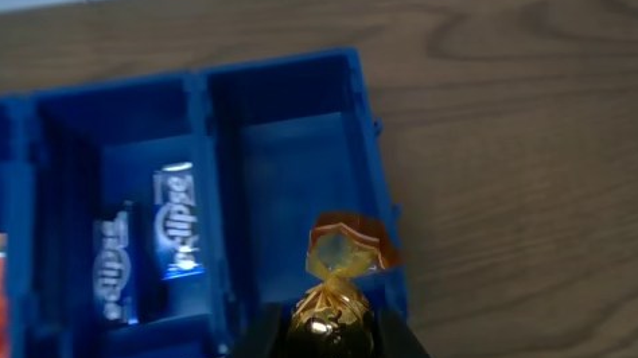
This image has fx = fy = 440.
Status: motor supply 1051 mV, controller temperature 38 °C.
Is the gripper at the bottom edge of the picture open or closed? The gripper appears to be closed around an item.
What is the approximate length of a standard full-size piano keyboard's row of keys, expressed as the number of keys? 88 keys
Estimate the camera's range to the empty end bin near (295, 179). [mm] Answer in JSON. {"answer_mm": 329}
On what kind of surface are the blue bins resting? The blue bins are resting on a brown wood-grain surface.
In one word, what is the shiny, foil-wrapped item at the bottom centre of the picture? Candy
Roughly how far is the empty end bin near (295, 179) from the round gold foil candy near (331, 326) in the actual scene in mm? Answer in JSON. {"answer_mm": 246}
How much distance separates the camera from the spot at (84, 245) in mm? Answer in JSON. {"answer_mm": 286}
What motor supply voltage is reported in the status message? 1051 mV
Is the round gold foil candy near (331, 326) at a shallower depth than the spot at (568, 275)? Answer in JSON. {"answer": true}
